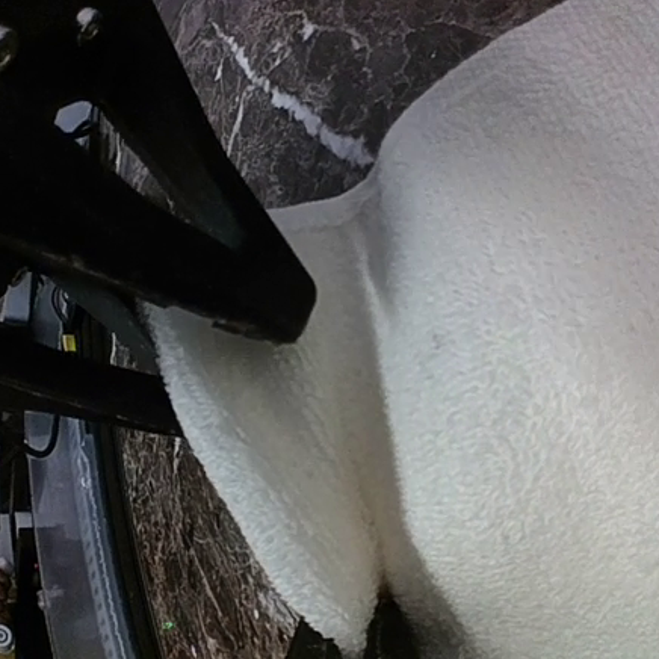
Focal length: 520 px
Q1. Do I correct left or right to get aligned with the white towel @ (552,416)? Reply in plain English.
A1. From what I can see, right.

